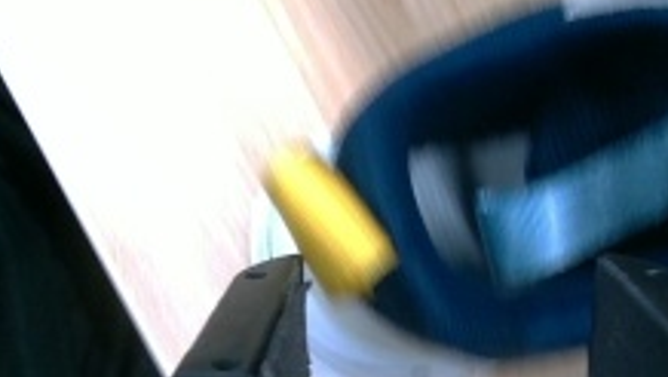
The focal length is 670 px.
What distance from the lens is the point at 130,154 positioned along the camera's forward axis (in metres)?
0.220

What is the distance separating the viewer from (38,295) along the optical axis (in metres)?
0.259

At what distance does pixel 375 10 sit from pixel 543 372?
0.127 m

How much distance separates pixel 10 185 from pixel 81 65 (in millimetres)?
70

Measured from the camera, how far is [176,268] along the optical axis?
212 mm

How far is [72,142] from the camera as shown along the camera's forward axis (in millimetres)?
222

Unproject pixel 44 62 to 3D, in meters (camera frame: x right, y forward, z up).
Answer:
(-0.092, 0.228, 0.039)

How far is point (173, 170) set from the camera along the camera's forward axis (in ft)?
0.714

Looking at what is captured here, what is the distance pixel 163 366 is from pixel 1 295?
0.280 ft

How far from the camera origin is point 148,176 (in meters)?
0.218

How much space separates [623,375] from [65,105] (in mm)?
194

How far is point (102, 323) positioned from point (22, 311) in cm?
2.9

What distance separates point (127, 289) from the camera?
211 mm

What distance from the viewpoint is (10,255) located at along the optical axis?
25.7 centimetres

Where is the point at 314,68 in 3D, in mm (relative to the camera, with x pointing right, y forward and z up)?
(-5, 220, 38)

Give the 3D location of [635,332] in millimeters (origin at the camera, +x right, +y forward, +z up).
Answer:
(39, 81, -18)

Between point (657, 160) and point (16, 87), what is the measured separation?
7.62 inches

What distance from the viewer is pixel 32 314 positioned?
0.844ft
